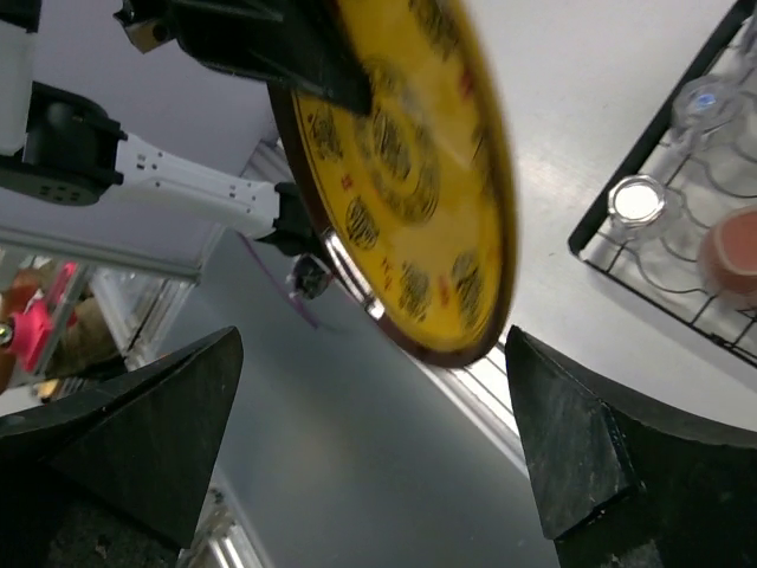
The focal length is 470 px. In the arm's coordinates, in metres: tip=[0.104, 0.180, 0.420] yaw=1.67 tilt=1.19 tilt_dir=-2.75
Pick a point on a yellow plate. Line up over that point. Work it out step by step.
Yellow plate: pixel (408, 180)
Going straight down, the gripper lands at: (413, 345)
Gap right in the image ≈ 0.011 m
Gap up in the image ≈ 0.055 m
Image right, in the arm's axes = (cos(yaw), sin(yaw)) = (cos(1.67), sin(1.67)) = (-0.099, 0.995)
Image up, in the arm's axes = (-sin(yaw), cos(yaw)) = (-0.995, -0.099)
Move = gap right · image right + gap up · image up = 0.011 · (-0.099, 0.995) + 0.055 · (-0.995, -0.099) = (-0.056, 0.005) m
Goal = tip + move = (0.104, 0.180) + (-0.056, 0.005) = (0.048, 0.185) m
Distance to move = √((-0.056)² + 0.005²) = 0.056 m
Lined up already (within 0.02 m)? 0.056 ≥ 0.02, so no
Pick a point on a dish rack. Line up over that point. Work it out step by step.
Dish rack: pixel (658, 271)
Going straight down, the gripper lands at: (413, 345)
Gap right in the image ≈ 0.048 m
Gap up in the image ≈ 0.098 m
Image right, in the arm's axes = (cos(yaw), sin(yaw)) = (cos(1.67), sin(1.67)) = (-0.099, 0.995)
Image up, in the arm's axes = (-sin(yaw), cos(yaw)) = (-0.995, -0.099)
Move = gap right · image right + gap up · image up = 0.048 · (-0.099, 0.995) + 0.098 · (-0.995, -0.099) = (-0.102, 0.038) m
Goal = tip + move = (0.104, 0.180) + (-0.102, 0.038) = (0.002, 0.218) m
Distance to move = √((-0.102)² + 0.038²) = 0.109 m
Lined up already (within 0.02 m)? 0.109 ≥ 0.02, so no
